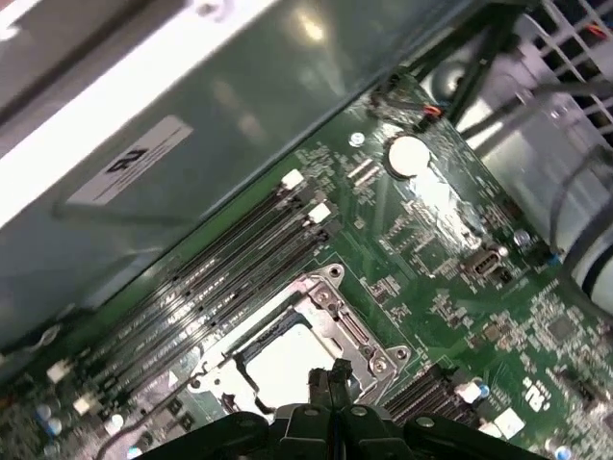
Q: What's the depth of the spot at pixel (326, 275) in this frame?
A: 7.9 inches
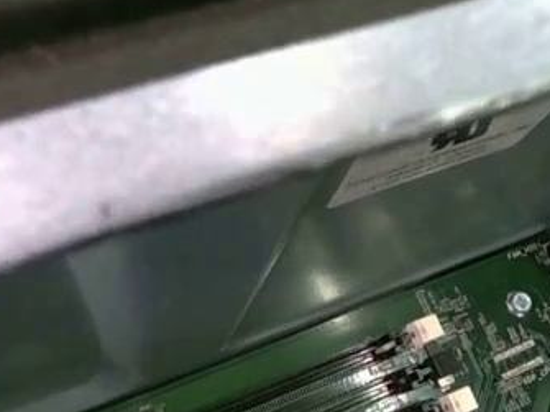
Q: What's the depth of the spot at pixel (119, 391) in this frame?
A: 6.3 inches
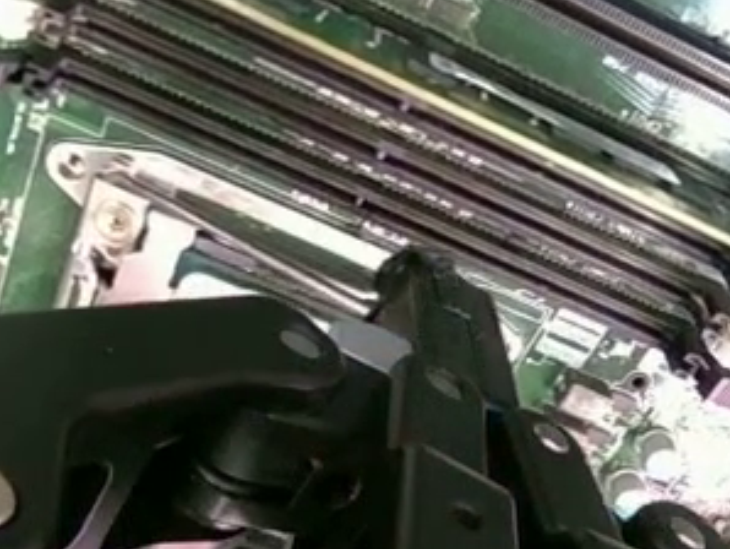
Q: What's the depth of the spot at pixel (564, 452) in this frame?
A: 4.9 inches
